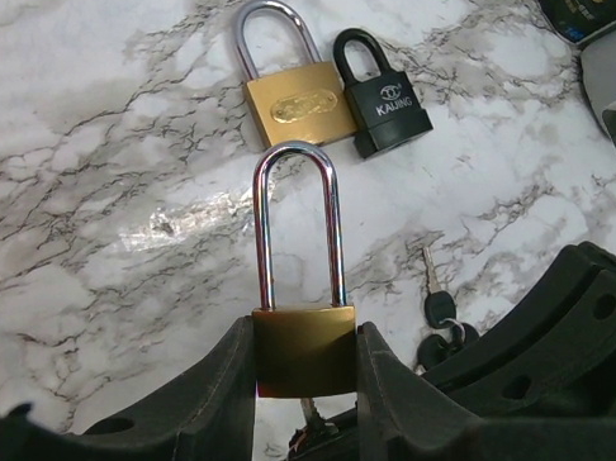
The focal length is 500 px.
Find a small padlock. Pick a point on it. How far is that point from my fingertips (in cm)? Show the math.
Where the fingertips would meet: pixel (309, 333), depth ≈ 14.9 cm
Small padlock: pixel (391, 115), depth ≈ 33.9 cm
Ahead = object depth − fingertip depth = 33.9 − 14.9 = 19.0 cm
Right of the fingertips ≈ 4.8 cm
Down from the fingertips ≈ -12.5 cm
Total distance = √(ahead² + right² + down²) = √(19.0² + 4.8² + (-12.5)²) = 23.2 cm
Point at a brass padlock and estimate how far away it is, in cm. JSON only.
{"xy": [297, 103], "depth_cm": 31.6}
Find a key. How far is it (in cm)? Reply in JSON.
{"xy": [437, 308], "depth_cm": 37.3}
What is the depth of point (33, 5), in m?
0.263
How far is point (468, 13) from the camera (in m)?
0.419
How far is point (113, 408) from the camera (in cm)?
26.8
